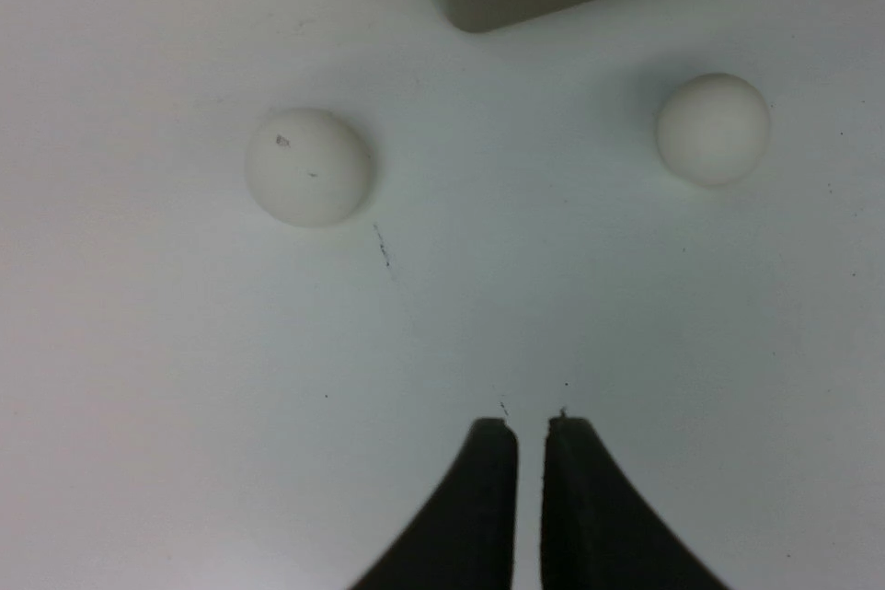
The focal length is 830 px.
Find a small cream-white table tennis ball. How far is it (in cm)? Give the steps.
Pixel: (309, 164)
Edge pixels: (245, 168), (371, 168)
Apparent size = 371 − 245 = 126 px
Physical size ≈ 4.2 cm
Distance from the camera = focal length × physical size / apparent size = 830 × 4.2 / 126 = 27.7 cm
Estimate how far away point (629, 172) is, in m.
0.32
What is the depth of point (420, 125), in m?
0.32
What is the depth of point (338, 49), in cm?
32.0
